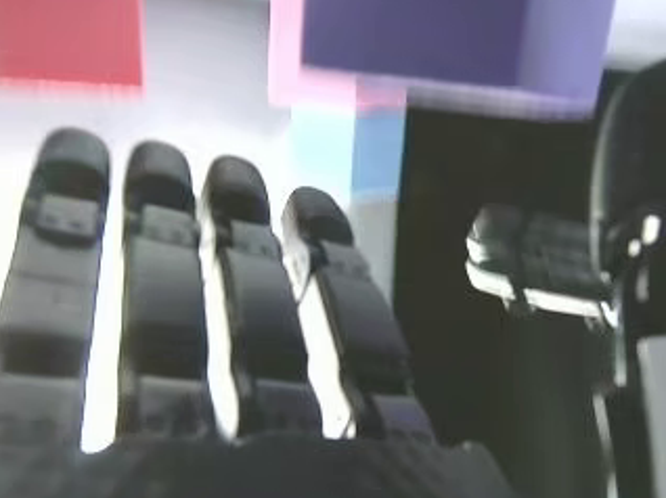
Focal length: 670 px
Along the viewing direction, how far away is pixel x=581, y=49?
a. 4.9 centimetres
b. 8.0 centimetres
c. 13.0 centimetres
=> c. 13.0 centimetres
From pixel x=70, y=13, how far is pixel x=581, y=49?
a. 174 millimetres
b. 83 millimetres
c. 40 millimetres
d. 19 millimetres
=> a. 174 millimetres
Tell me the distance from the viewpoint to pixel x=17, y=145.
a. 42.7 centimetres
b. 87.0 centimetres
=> a. 42.7 centimetres
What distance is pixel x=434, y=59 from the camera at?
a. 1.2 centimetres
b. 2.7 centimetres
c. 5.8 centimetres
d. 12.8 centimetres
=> d. 12.8 centimetres
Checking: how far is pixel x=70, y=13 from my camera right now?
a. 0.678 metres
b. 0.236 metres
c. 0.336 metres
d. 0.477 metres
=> b. 0.236 metres
